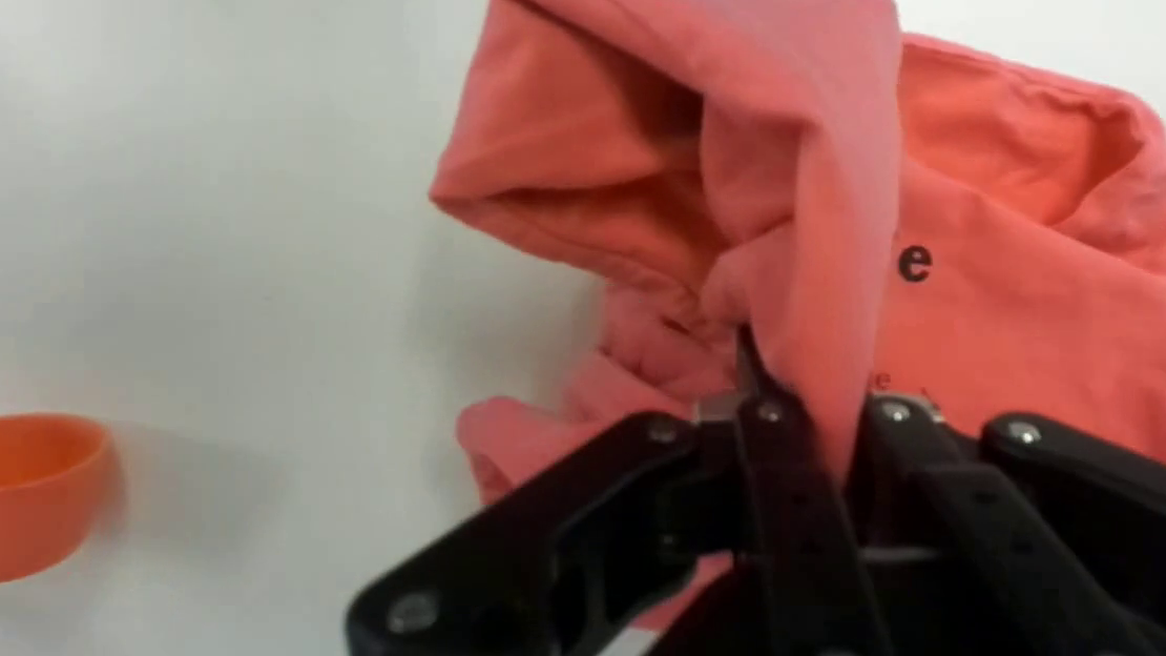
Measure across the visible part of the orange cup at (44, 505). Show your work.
True size ~ 5.9 cm
Endpoints: (44, 413), (44, 570)
Size in the image = 570 - 413 = 157 px
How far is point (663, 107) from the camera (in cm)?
17.6
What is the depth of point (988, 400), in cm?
27.5
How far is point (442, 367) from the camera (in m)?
0.308
